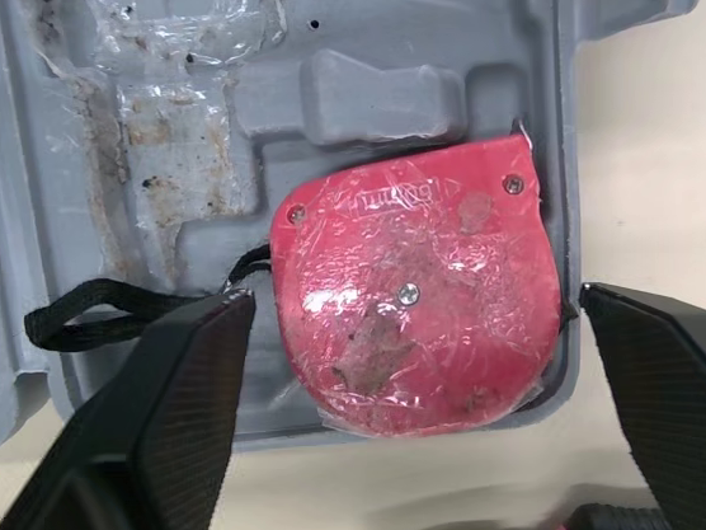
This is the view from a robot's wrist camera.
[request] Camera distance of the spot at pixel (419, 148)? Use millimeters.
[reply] 113 mm
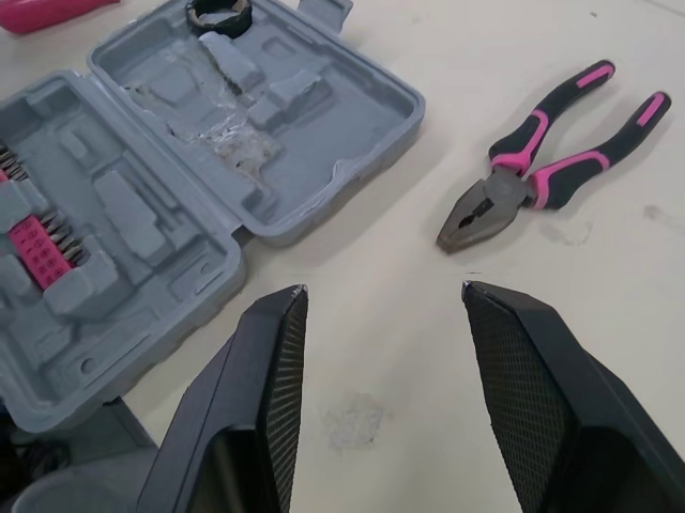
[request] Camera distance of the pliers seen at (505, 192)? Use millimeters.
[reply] 216 mm
